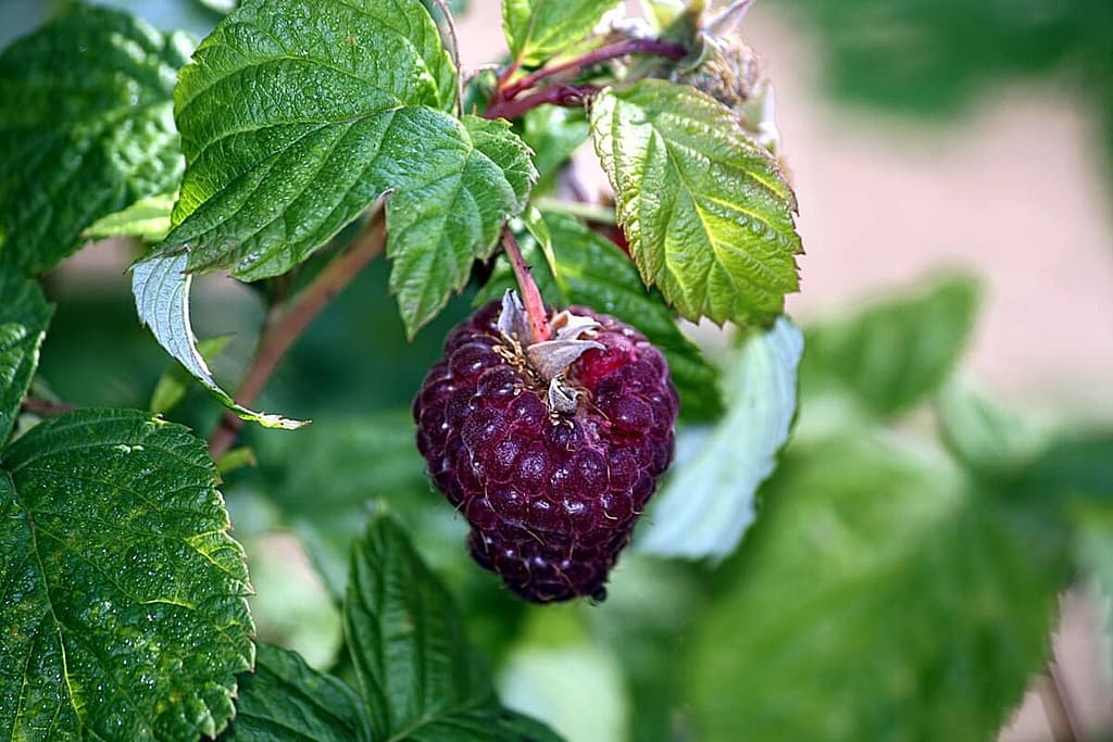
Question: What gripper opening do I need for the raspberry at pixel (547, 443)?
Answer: 0.7 inches

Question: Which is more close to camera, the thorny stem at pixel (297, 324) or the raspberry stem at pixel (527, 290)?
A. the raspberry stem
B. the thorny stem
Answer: A. the raspberry stem

